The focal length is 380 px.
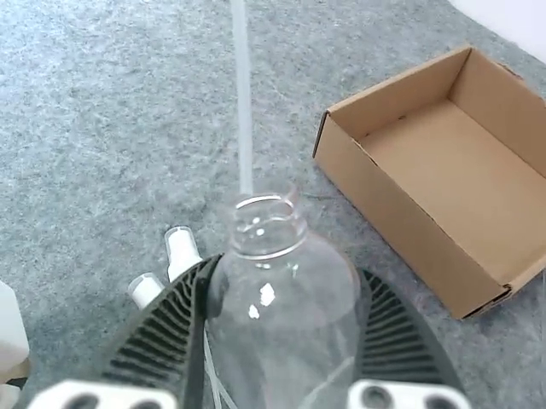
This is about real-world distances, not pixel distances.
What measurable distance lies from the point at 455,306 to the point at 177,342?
19.5 cm

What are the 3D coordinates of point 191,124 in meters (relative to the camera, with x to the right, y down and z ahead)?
(-0.071, -0.064, 0.305)

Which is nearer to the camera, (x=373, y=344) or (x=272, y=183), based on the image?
(x=373, y=344)

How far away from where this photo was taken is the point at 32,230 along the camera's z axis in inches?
9.62

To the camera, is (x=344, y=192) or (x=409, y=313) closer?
(x=409, y=313)

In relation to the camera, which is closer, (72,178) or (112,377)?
(112,377)

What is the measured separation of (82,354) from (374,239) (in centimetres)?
19.0

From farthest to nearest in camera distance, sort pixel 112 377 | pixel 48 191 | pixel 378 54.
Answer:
pixel 378 54, pixel 48 191, pixel 112 377

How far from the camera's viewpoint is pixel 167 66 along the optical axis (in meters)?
0.337

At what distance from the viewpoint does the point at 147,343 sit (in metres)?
0.093

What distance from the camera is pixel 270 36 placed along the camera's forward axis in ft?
1.255

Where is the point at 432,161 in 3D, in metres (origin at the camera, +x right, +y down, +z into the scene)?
(0.119, -0.035, 0.303)

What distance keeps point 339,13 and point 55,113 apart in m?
0.302

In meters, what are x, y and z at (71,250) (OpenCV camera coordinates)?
(-0.130, 0.028, 0.240)

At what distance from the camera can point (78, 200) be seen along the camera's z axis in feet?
0.848

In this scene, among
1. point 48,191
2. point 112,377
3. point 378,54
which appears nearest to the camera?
point 112,377

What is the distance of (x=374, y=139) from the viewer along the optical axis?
1.016ft

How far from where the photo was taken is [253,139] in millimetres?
303

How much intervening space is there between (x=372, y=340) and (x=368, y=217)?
177 millimetres

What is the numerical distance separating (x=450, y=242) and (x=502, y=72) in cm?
16.7

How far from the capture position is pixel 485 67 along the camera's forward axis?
308 mm

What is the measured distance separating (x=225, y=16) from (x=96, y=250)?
0.892ft

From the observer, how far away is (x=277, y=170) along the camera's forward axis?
0.288 metres
